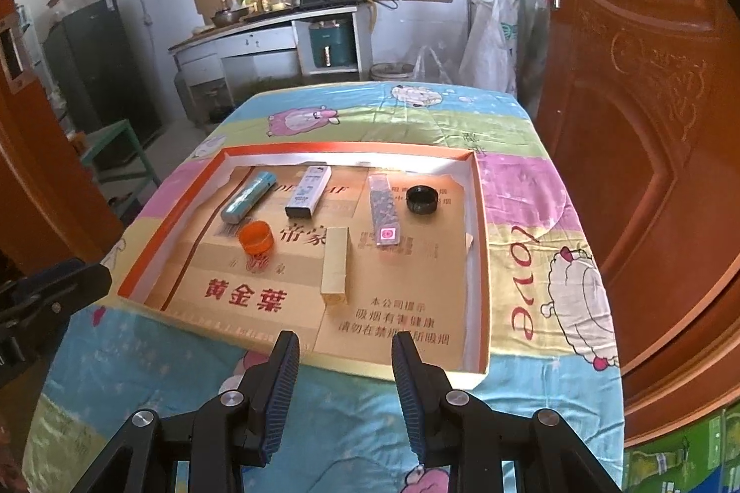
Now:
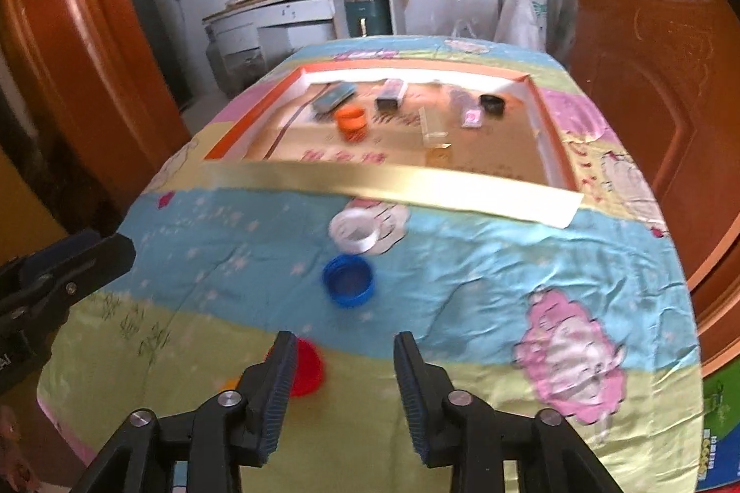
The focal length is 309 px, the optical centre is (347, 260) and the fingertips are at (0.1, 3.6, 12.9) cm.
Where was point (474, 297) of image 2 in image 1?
[346, 476]
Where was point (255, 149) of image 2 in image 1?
[169, 270]
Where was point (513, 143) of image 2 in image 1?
[436, 264]
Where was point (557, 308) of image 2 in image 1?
[433, 488]
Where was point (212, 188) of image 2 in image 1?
[133, 313]
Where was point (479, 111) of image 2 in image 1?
[398, 223]
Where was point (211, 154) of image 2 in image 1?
[124, 287]
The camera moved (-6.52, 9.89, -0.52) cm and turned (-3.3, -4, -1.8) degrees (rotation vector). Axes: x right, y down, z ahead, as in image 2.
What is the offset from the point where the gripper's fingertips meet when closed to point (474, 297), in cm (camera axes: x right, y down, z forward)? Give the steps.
Match in image 1: (346, 476)
Lens distortion: too large to triangulate
Depth ~ 16.2 cm
Right of the camera ~ 7.1 cm
Down from the camera ~ 2.1 cm
Offset = (right, down, depth) - fingertips = (7.1, 2.1, 16.2) - (0.1, 3.6, 12.9) = (7.0, -1.5, 3.3) cm
Between the fingers? no
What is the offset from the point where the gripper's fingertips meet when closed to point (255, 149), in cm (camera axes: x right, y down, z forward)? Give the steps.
Match in image 1: (169, 270)
Lens distortion: too large to triangulate
Depth ~ 28.7 cm
Right of the camera ~ -9.3 cm
Down from the camera ~ -11.2 cm
Offset = (right, down, depth) - fingertips = (-9.3, -11.2, 28.7) - (0.1, 3.6, 12.9) = (-9.4, -14.8, 15.8) cm
Between the fingers? no
